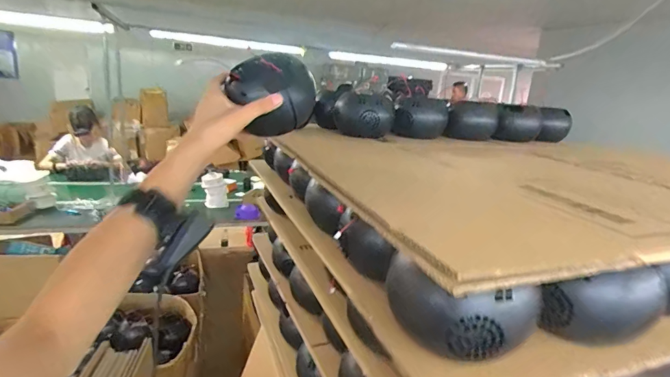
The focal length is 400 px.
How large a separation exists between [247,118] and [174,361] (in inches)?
42.57

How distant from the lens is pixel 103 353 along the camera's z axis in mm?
1047

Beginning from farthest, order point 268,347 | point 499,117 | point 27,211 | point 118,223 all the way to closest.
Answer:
point 27,211, point 268,347, point 499,117, point 118,223

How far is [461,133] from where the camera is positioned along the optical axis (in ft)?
3.12

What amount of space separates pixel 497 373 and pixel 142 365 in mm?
980

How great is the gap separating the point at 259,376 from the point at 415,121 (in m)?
0.91

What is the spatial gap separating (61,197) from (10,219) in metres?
0.30

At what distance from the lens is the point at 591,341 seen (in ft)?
1.24

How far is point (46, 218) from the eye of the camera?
2.23 meters

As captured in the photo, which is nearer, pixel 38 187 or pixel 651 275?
pixel 651 275

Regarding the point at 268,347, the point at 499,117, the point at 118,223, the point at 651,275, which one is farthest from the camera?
the point at 268,347

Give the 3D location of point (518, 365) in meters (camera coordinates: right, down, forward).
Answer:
(0.156, 0.150, 0.345)

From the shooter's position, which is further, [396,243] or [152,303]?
[152,303]

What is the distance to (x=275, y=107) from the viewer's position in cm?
53.6

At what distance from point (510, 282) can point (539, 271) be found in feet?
0.09

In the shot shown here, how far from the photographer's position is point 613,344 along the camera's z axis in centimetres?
37.3

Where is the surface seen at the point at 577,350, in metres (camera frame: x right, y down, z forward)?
(0.222, 0.148, 0.371)

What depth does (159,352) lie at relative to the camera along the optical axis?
1311 mm

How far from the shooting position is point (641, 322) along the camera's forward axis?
366 millimetres

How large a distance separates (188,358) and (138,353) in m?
0.36

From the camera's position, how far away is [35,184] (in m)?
2.23

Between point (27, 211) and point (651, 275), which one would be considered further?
point (27, 211)

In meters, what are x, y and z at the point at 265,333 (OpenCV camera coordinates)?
(-0.221, 0.461, 1.289)
